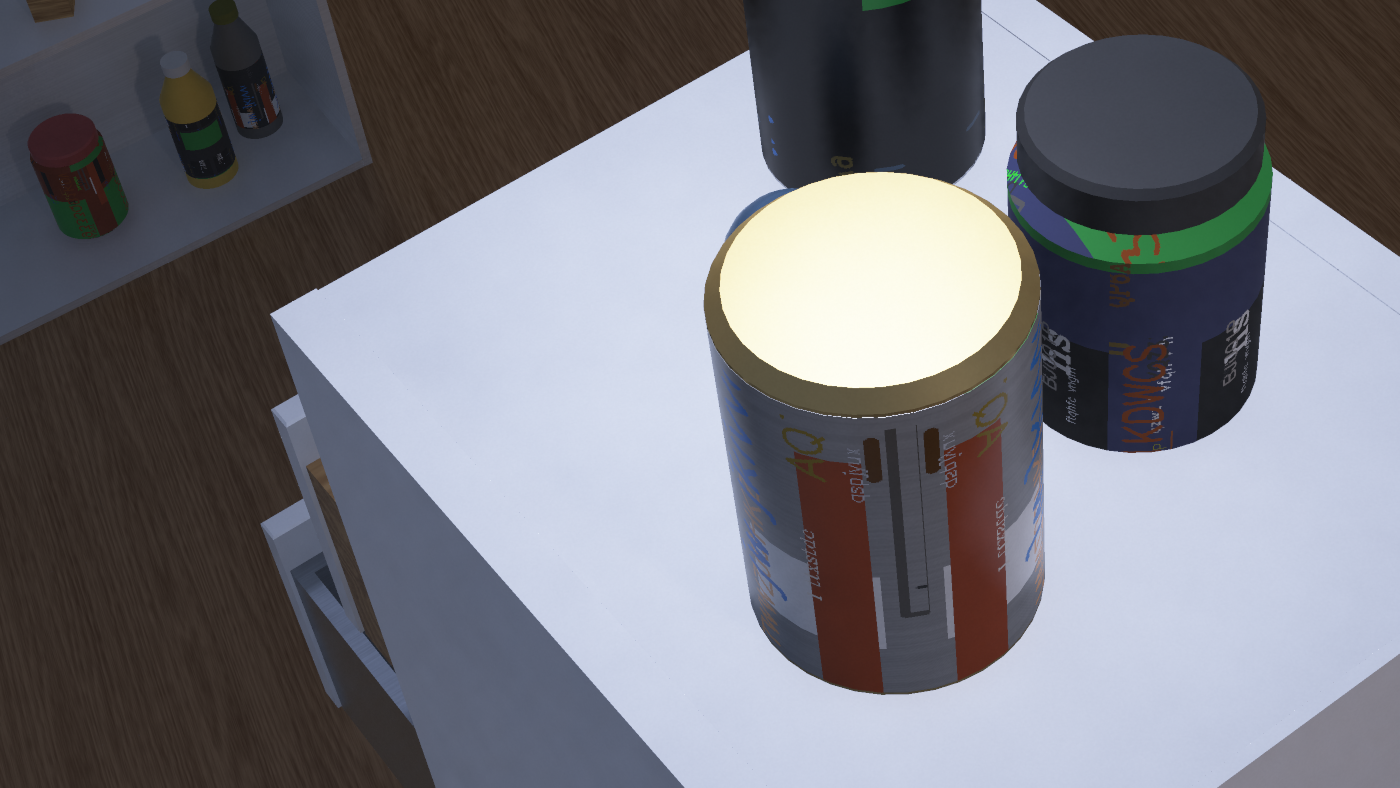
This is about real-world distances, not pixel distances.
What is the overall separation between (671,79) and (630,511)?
2.180 metres

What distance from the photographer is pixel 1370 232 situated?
2.506 metres

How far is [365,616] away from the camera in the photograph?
0.982 metres

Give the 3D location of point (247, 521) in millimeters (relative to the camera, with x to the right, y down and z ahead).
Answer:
(-445, 125, 2416)

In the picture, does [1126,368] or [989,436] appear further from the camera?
[1126,368]

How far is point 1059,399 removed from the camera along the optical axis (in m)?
0.627

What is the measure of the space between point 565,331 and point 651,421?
4.4cm

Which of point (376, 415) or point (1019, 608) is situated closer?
point (1019, 608)

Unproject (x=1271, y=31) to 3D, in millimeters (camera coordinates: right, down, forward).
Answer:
(634, -402, 2728)

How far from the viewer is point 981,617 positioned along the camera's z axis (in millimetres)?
577

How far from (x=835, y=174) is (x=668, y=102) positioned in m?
0.079

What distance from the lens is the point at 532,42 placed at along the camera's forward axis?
9.386ft

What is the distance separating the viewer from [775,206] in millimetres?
555

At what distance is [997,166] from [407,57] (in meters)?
2.220

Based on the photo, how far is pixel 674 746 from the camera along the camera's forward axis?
59.2cm

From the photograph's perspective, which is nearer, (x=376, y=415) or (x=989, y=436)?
(x=989, y=436)

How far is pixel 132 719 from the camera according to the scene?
7.448 feet

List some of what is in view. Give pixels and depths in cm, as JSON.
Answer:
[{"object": "can", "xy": [883, 427], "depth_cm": 51.8}]
